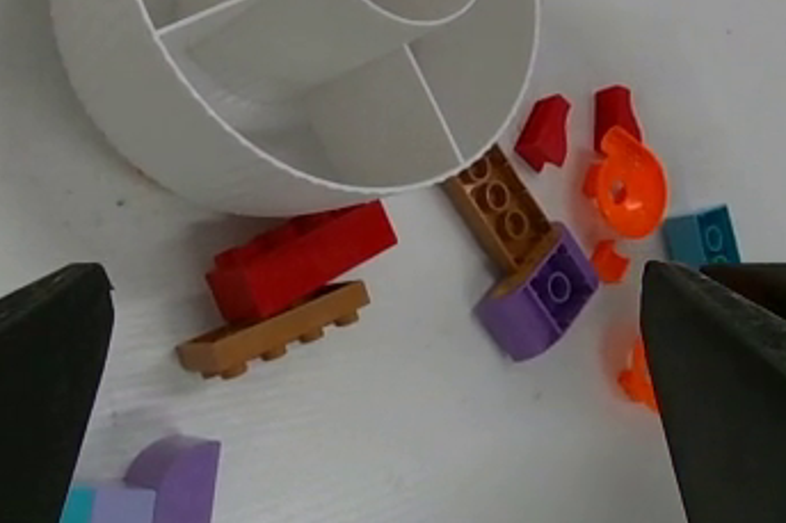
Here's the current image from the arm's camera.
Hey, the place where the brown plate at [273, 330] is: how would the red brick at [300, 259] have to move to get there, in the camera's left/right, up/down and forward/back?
left 0.3 in / down 0.9 in / back 0.4 in
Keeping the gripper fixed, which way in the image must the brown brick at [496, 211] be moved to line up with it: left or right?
left
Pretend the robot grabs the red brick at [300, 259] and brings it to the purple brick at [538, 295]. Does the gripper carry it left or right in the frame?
right
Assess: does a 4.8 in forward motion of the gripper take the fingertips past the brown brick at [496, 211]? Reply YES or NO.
NO
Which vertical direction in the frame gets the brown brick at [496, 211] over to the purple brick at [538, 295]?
down
